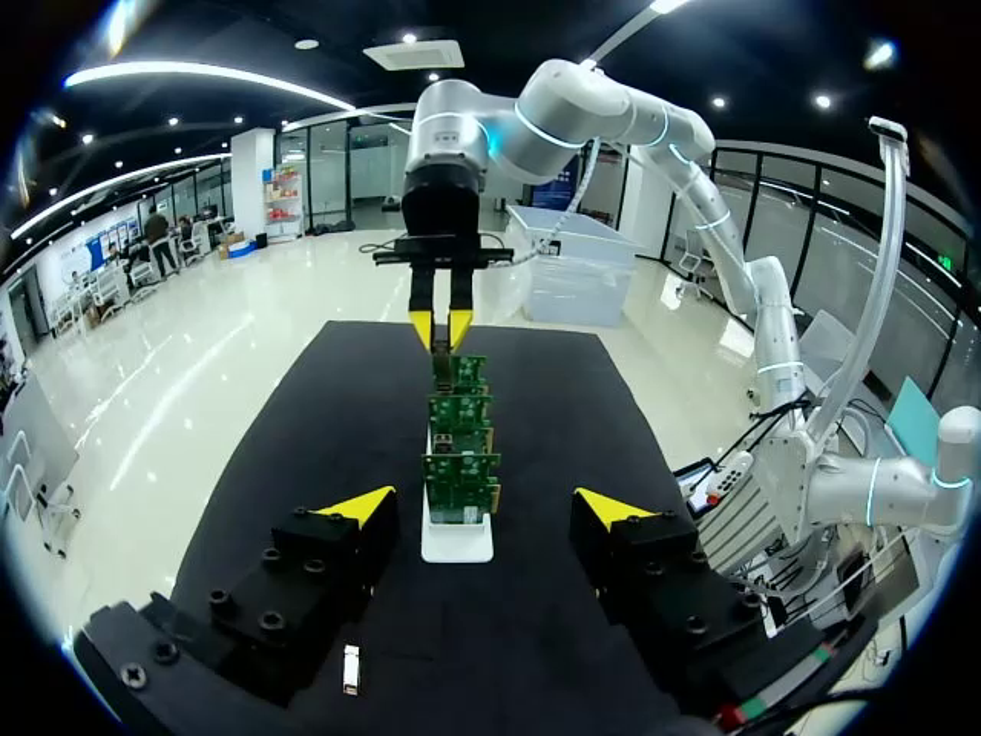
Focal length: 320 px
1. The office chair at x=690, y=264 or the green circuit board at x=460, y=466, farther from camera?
office chair
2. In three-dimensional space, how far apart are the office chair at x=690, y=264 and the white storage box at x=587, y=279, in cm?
303.7
